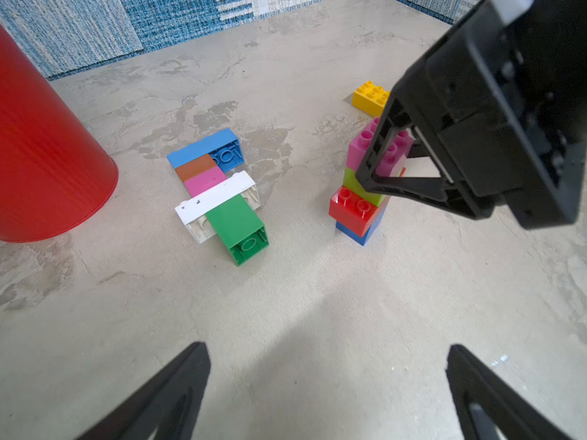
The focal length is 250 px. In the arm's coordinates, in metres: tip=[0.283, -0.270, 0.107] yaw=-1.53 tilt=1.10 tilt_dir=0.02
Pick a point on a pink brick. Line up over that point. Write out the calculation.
Pink brick: at (212, 176)
Spot straight below the gripper: (324, 379)
Gap right in the image ≈ -0.100 m
Gap up in the image ≈ 0.136 m
Image right, in the arm's axes = (cos(yaw), sin(yaw)) = (cos(-1.53), sin(-1.53)) = (0.041, -0.999)
Image up, in the arm's axes = (-sin(yaw), cos(yaw)) = (0.999, 0.041)
Move = gap right × image right + gap up × image up = -0.100 × (0.041, -0.999) + 0.136 × (0.999, 0.041) = (0.132, 0.105) m
Target = tip + move = (0.283, -0.270) + (0.132, 0.105) = (0.415, -0.165) m
Length of the move = √(0.132² + 0.105²) = 0.169 m
Lined up to begin with (within 0.02 m)? 0.169 ≥ 0.02, so no
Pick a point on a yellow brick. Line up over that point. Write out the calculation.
Yellow brick: at (370, 96)
Spot straight below the gripper: (324, 379)
Gap right in the image ≈ 0.054 m
Gap up in the image ≈ 0.286 m
Image right, in the arm's axes = (cos(yaw), sin(yaw)) = (cos(-1.53), sin(-1.53)) = (0.041, -0.999)
Image up, in the arm's axes = (-sin(yaw), cos(yaw)) = (0.999, 0.041)
Move = gap right × image right + gap up × image up = 0.054 × (0.041, -0.999) + 0.286 × (0.999, 0.041) = (0.288, -0.042) m
Target = tip + move = (0.283, -0.270) + (0.288, -0.042) = (0.571, -0.312) m
Length of the move = √(0.288² + (-0.042)²) = 0.291 m
Lined up to begin with (within 0.02 m)? 0.291 ≥ 0.02, so no
